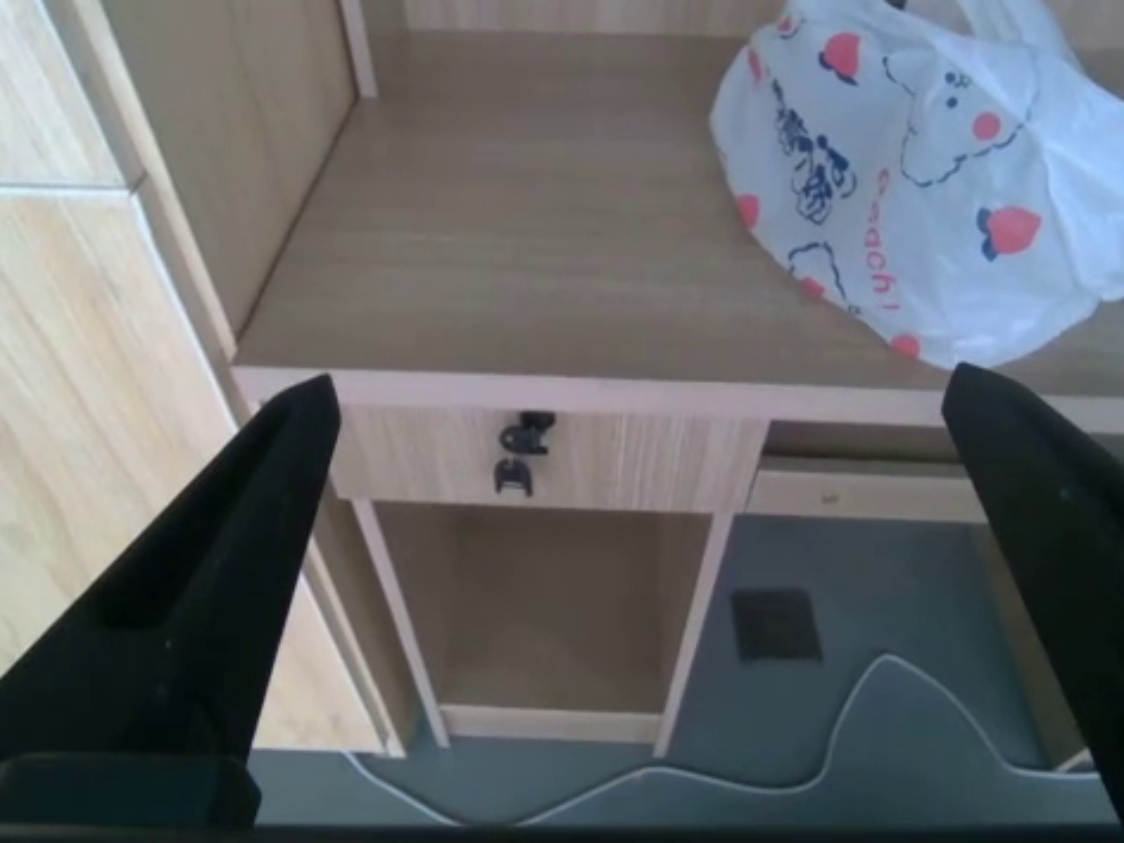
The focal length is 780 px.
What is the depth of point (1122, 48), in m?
0.75
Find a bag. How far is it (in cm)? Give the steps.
Position in the image: (946, 155)
Edge pixels: (852, 314), (1069, 52)
Size in pixels = √((1069 - 852)² + (314 - 52)²) = 340 px
Actual size ≈ 16.1 cm
Distance from the camera = focal length × actual size / size in pixels = 780 × 16.1 / 340 = 36.9 cm
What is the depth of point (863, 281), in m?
0.43
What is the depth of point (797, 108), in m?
0.46
